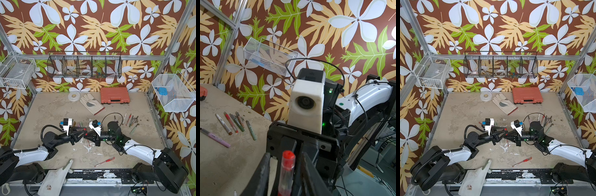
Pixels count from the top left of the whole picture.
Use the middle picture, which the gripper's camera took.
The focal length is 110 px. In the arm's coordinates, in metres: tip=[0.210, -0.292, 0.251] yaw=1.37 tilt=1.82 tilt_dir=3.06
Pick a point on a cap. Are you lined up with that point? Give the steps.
Cap: at (288, 157)
Where the gripper would land if it went straight down: (270, 187)
Offset right in the image ≈ -0.003 m
Offset up in the image ≈ -0.013 m, ignoring height (the point only appears above the landing spot because of the viewpoint)
Image right, in the arm's axes = (cos(yaw), sin(yaw)) = (cos(1.37), sin(1.37)) = (0.199, 0.980)
Image up, in the arm's axes = (-sin(yaw), cos(yaw)) = (-0.980, 0.199)
Move = offset right × image right + offset up × image up = -0.003 × (0.199, 0.980) + (-0.013) × (-0.980, 0.199) = (0.012, -0.006) m
Target = tip + move = (0.210, -0.292) + (0.012, -0.006) = (0.222, -0.298) m
Distance to move = √(0.012² + (-0.006)²) = 0.013 m
Lined up (within 0.02 m)? 0.013 < 0.02, so yes
